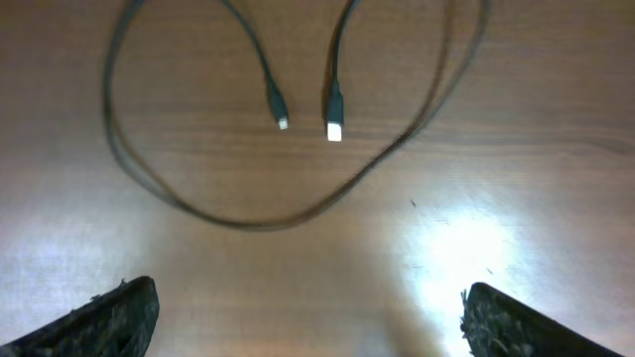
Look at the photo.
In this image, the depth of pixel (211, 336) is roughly three hundred seventy-five millimetres.
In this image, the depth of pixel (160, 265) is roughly three hundred forty-one millimetres.
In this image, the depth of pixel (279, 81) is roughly two hundred seventy-eight millimetres.
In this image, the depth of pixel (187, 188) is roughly three hundred eleven millimetres.
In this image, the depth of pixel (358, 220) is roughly three hundred twenty-four millimetres.
